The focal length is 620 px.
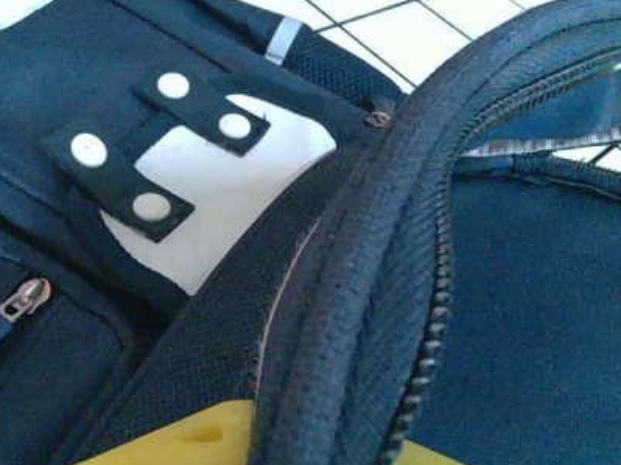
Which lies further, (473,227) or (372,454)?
(473,227)

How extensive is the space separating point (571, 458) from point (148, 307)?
0.440ft

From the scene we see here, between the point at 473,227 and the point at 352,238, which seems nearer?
the point at 352,238

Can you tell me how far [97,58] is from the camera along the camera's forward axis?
0.875 feet

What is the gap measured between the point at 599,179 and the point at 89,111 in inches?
8.05

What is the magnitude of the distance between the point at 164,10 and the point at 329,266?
0.289 metres

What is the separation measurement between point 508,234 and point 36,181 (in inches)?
6.79

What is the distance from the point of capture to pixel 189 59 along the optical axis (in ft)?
0.940

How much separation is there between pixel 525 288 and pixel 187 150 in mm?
139

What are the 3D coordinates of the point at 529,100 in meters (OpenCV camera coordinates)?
(0.036, -0.022, 0.104)

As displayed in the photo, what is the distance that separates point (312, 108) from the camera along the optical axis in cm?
28.6

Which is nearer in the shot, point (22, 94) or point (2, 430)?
point (2, 430)

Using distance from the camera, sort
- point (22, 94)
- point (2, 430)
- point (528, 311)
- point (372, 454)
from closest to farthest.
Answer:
point (372, 454) → point (2, 430) → point (528, 311) → point (22, 94)

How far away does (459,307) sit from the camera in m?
0.200

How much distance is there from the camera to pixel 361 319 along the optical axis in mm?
64

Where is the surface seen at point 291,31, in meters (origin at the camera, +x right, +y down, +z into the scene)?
(-0.010, -0.109, 0.331)

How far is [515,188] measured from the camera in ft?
0.787

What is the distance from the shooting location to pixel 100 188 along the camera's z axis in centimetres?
22.3

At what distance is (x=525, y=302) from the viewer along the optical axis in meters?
0.206

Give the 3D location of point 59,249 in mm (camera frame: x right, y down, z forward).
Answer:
(-88, 6, 210)

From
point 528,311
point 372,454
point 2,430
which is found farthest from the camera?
point 528,311

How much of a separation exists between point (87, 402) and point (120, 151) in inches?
3.99

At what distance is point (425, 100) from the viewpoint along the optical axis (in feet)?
0.261
